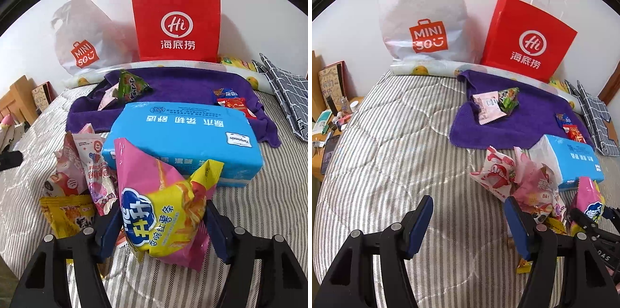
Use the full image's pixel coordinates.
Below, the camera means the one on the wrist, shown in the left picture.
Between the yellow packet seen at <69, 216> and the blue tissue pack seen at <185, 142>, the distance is 126 mm.
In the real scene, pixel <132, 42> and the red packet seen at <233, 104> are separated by 399 mm, point to point.
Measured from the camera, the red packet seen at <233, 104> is 212 mm away.
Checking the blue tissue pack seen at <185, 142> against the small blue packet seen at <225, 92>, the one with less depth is the blue tissue pack.
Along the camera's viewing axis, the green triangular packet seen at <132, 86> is 262 mm out.
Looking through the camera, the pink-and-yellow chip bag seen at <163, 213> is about 76 mm away.
